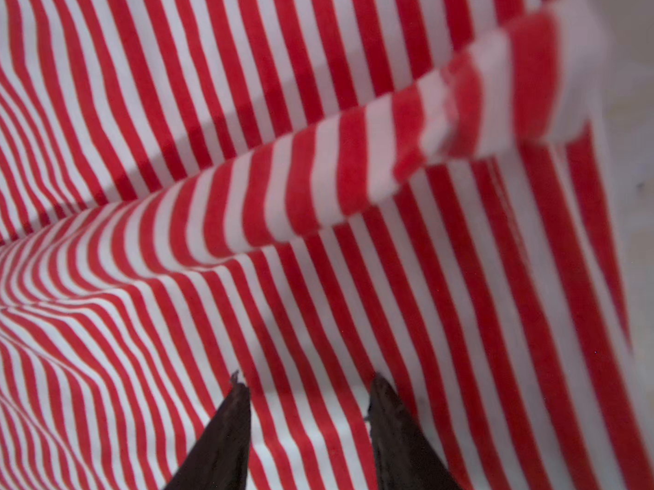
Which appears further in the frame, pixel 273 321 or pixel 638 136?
pixel 273 321

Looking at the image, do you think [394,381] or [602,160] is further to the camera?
[394,381]

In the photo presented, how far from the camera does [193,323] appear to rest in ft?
0.351

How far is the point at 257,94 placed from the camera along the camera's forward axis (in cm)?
8.1

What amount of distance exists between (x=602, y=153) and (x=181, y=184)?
10.5cm

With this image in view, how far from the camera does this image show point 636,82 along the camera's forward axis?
6.8 cm

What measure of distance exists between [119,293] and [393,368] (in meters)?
0.097

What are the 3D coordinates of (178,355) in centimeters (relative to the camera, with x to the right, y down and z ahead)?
(-5.4, 3.7, 11.2)

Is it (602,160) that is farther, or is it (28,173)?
(28,173)

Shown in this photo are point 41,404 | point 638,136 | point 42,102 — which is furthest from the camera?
point 41,404

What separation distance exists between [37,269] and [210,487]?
88mm

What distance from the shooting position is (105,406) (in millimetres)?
126

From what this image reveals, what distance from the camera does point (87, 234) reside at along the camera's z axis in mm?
93

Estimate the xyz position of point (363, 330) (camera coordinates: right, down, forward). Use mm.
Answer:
(11, 24, 96)

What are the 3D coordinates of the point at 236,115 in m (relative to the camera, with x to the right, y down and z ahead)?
(-0.026, -0.034, 0.084)

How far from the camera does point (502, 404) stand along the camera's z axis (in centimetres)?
9.3

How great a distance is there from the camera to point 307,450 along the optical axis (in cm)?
11.1

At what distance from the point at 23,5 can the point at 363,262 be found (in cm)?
12.7

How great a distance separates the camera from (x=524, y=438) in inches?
3.73

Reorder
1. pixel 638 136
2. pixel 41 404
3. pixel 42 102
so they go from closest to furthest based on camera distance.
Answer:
pixel 638 136 → pixel 42 102 → pixel 41 404

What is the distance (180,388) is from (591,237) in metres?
0.133

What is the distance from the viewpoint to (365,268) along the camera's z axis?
0.090 metres
